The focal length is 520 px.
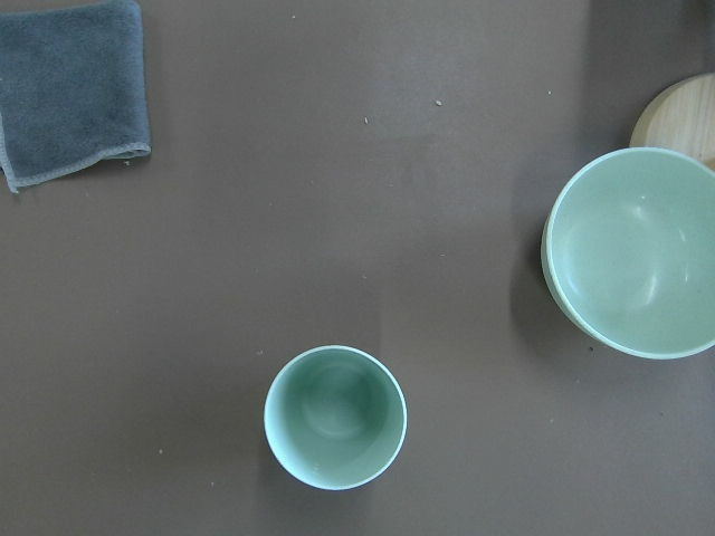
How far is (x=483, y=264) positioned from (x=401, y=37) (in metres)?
0.187

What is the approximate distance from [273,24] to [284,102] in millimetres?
65

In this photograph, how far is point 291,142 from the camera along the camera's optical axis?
38.8cm

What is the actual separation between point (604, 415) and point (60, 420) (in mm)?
380

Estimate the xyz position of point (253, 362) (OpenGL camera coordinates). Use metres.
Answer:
(-0.075, -0.068, -0.365)

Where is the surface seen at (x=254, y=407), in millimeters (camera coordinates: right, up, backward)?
(-73, -98, -360)

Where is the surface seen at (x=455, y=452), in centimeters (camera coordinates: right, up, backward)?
(6.7, -12.9, -35.8)

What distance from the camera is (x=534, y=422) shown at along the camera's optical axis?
1.186 ft

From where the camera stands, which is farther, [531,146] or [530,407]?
[531,146]

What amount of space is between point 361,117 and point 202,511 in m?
0.302

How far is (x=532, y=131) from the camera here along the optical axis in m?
0.391

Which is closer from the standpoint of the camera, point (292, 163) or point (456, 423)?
point (456, 423)

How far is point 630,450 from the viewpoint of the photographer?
0.360 metres

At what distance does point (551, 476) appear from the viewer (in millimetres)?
356

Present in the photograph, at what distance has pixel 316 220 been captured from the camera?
0.380m

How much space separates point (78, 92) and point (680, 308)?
1.485 feet

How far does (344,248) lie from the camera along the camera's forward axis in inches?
14.85

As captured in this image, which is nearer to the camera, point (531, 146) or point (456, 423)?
point (456, 423)

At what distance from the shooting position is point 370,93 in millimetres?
394

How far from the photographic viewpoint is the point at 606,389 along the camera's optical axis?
1.199 feet

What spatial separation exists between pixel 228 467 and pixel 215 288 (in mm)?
124
